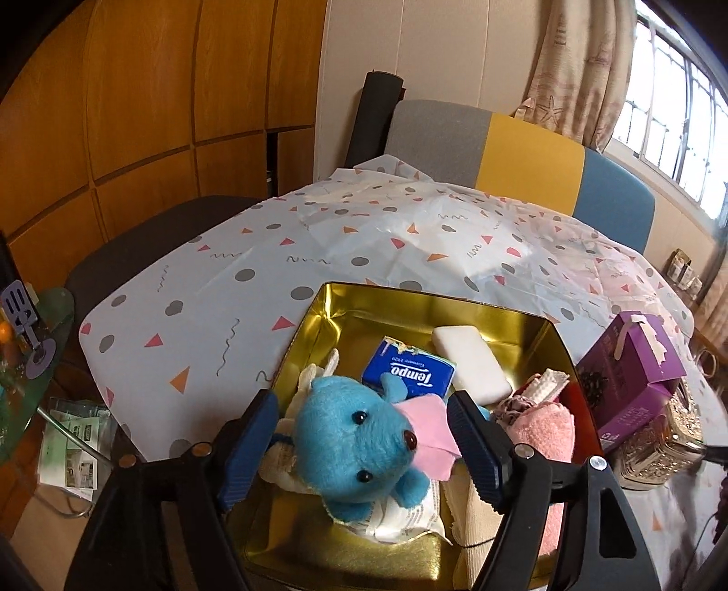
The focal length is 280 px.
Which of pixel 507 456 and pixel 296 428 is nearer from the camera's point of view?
pixel 507 456

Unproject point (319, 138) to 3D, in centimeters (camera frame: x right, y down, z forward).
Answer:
(-23.1, -97.7, 128.1)

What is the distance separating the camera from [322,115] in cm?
118.8

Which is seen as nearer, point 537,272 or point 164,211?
point 537,272

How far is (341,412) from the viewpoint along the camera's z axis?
0.140m

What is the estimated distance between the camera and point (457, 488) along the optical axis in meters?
0.166

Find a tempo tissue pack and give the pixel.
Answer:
(410, 375)

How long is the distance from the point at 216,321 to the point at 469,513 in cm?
33.3

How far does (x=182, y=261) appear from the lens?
419 millimetres

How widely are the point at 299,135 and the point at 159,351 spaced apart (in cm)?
129.7

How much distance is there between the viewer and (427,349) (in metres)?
0.304

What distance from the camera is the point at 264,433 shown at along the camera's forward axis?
93mm

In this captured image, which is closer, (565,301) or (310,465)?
(310,465)

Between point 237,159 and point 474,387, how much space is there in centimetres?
113.3

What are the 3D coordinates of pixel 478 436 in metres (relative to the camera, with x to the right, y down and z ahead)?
(0.038, 0.039, 0.080)

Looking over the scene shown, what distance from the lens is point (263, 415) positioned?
0.312 ft

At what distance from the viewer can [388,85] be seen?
0.881 m

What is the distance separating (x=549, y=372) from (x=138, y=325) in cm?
49.0
